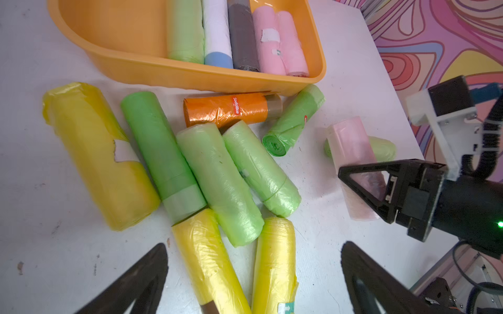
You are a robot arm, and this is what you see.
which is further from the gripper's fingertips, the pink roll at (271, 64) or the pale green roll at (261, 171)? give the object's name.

pink roll

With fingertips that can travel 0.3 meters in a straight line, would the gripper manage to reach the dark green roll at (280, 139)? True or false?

True.

